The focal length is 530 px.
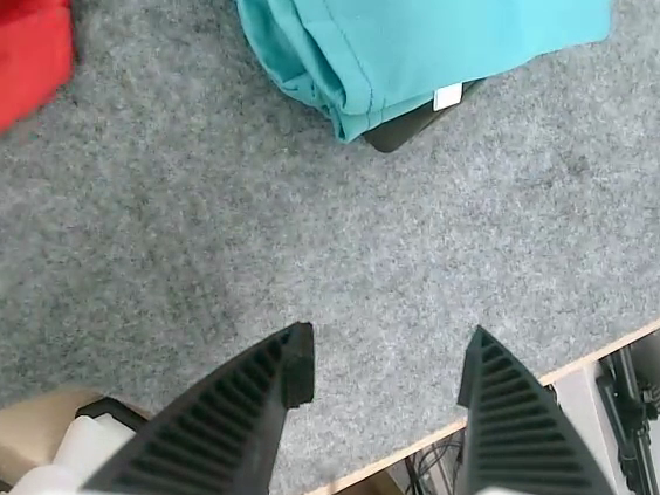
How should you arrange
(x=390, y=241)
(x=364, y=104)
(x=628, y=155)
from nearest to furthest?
(x=364, y=104)
(x=390, y=241)
(x=628, y=155)

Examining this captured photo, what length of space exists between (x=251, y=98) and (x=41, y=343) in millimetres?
131

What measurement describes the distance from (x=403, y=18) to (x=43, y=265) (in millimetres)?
170

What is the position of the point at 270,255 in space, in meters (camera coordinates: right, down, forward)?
(-0.027, 0.004, 0.238)

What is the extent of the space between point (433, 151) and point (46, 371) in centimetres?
19.5

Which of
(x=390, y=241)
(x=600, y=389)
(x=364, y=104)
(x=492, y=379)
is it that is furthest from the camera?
(x=600, y=389)

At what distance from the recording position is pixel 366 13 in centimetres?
19.7

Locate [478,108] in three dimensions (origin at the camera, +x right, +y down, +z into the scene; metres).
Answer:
(0.073, -0.069, 0.260)

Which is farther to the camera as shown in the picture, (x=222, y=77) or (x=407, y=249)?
(x=407, y=249)

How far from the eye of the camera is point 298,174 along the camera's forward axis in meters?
0.24

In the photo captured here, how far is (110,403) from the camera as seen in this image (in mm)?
229

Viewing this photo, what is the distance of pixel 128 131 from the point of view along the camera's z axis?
0.22 m

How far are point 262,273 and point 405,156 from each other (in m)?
0.09

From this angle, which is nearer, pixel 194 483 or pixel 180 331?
pixel 194 483

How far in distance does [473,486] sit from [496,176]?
0.21 meters

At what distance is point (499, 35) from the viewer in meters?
0.21

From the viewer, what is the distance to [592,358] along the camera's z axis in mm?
294

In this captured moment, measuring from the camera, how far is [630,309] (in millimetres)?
299

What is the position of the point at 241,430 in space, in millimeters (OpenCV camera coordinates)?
(-16, 33, 96)

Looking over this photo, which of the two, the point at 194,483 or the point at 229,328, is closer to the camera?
the point at 194,483

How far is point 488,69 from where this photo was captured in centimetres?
21.4

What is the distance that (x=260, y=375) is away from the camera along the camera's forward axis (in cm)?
11.1

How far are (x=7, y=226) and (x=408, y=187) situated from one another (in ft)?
0.56
